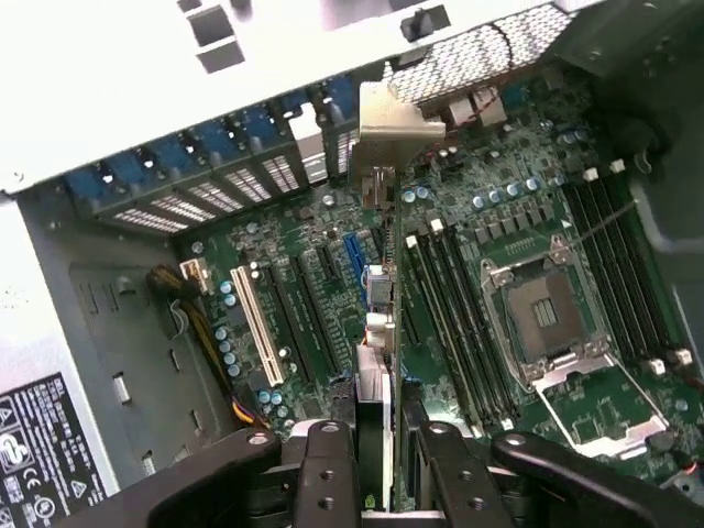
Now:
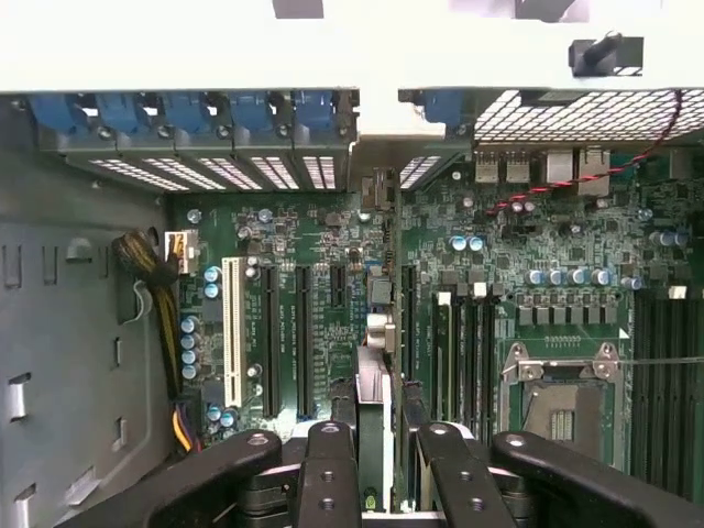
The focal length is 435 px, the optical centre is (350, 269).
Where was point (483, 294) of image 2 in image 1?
[440, 227]
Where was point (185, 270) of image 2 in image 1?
[204, 288]
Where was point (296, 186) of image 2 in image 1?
[268, 195]
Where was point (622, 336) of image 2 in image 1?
[565, 225]
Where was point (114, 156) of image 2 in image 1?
[131, 205]
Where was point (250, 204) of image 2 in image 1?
[238, 223]
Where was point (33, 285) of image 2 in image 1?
[105, 311]
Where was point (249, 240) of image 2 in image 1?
[246, 251]
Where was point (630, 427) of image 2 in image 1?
[599, 295]
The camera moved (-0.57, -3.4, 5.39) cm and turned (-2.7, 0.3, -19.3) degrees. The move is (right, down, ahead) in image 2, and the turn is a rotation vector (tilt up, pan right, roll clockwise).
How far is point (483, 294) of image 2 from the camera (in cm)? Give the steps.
In image 1: (440, 227)
Lens distortion: small
Without the rotation = (440, 227) rotated by (2.7, -0.3, 19.3) degrees = (450, 239)
Parallax in y = 239 - 294 = -55 px
Pixels from centre = 239 - 269 = -30 px
Depth = (focal length · move down - pixels from centre · move ahead) / parallax = (435 · (-3.4) - (-30) · 5.39) / (-55) = (-1479 - (-161.7)) / (-55) = -1317.3 / (-55) = 24.0 cm
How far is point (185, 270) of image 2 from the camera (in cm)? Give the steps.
In image 1: (204, 288)
Lens distortion: small
Without the rotation = (204, 288) rotated by (2.7, -0.3, 19.3) degrees = (207, 218)
Parallax in y = 218 - 270 = -52 px
Pixels from centre = 218 - 269 = -51 px
Depth = (focal length · move down - pixels from centre · move ahead) / parallax = (435 · (-3.4) - (-51) · 5.39) / (-52) = (-1479 - (-274.89)) / (-52) = -1204.11 / (-52) = 23.2 cm
